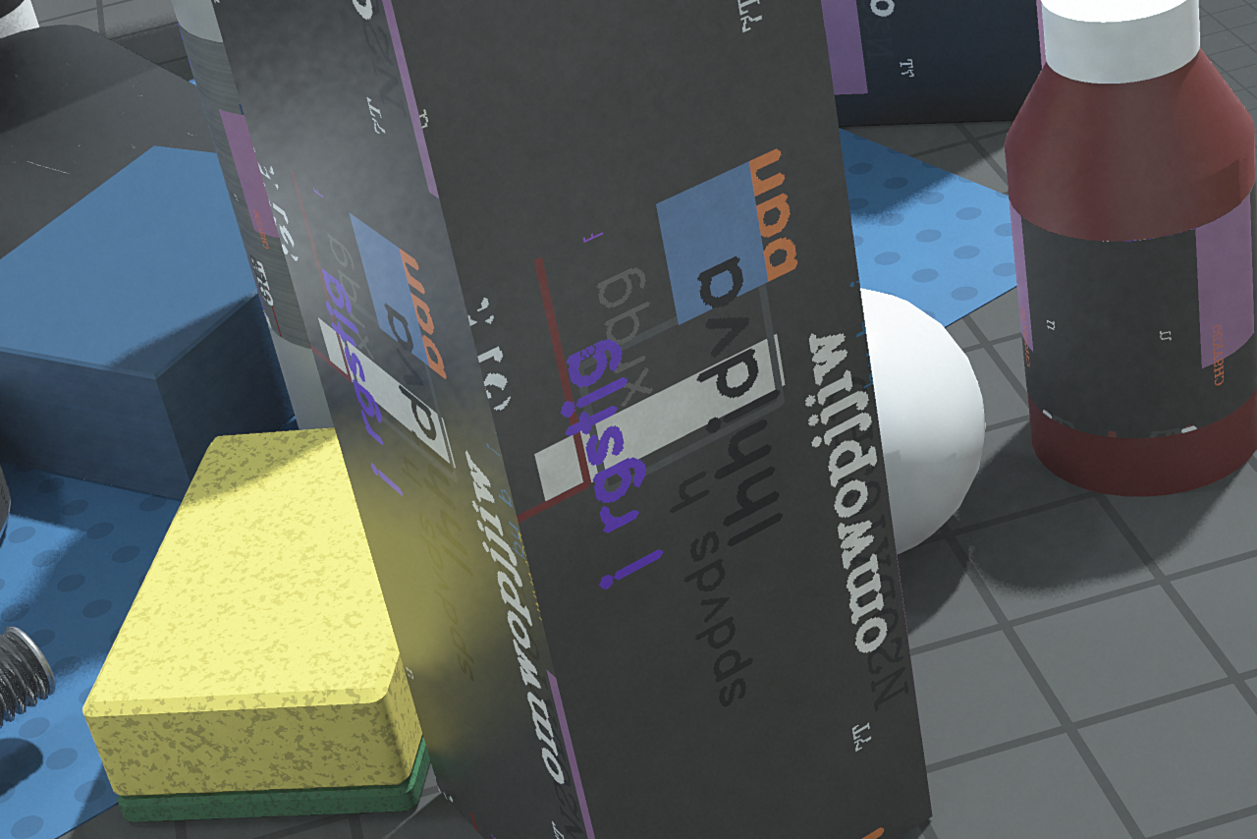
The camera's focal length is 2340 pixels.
Report the point-to-point distance between the bottle at <1135, 251> and the box at <136, 332>. (Unit: mm) Tell me briefly.
approx 235 millimetres

Estimate how far from the lens the box at <136, 332> is. (Unit: mm) Tell me briefly.
Around 550 millimetres.

checking depth order, the sponge at <259, 651> or the spot at pixel <1008, 314> nearer the camera? Answer in a sentence.
The sponge at <259, 651> is nearer.

How far into the scene is the bottle at <1135, 251>, counting from the camera, in mm? Tell me briefly.
Roughly 459 millimetres.

Compute the norm of the vector from the spot at pixel <478, 594> to the sponge at <259, 651>. (Unit: mm) Tell me briefly.
Close to 88 millimetres.

Is the spot at pixel <1192, 68> less than 900 millimetres out from the lens? Return a boolean.
True

What distance separates the spot at pixel <1135, 119> from the camera, in mm? Answer in a sentence.
That's 451 millimetres.

